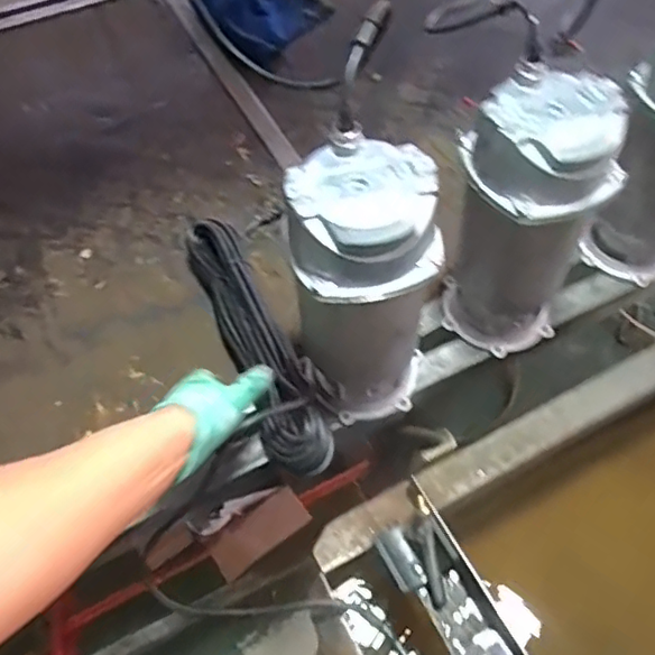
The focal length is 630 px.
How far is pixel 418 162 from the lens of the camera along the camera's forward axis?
0.508 metres

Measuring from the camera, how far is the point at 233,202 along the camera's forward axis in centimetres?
91.0

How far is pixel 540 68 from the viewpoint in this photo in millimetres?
552

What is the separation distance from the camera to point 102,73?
110.9 centimetres

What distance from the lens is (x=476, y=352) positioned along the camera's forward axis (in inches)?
29.54

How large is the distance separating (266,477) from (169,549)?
0.244m

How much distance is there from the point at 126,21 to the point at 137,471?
3.529 feet

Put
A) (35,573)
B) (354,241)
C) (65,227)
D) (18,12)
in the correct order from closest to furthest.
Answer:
(35,573) → (354,241) → (65,227) → (18,12)

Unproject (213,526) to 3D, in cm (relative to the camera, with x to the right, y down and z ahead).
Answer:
(-23.8, 41.6, 131.2)

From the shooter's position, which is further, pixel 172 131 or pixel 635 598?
pixel 172 131

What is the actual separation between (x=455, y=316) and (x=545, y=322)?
0.108m

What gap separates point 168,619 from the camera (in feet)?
3.954

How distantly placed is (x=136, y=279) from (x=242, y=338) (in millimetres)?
208

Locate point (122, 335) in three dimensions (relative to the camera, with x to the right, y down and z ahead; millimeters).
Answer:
(-256, 11, 784)

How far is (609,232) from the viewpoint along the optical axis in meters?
0.793

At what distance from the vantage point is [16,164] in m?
1.011

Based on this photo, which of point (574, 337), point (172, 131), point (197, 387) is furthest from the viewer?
point (574, 337)

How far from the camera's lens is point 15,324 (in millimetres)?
803

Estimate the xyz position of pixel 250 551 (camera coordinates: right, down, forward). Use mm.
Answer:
(-153, 446, 1251)

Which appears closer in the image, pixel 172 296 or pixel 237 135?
pixel 172 296

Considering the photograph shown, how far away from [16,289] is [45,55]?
0.543 meters

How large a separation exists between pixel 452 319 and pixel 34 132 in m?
0.754
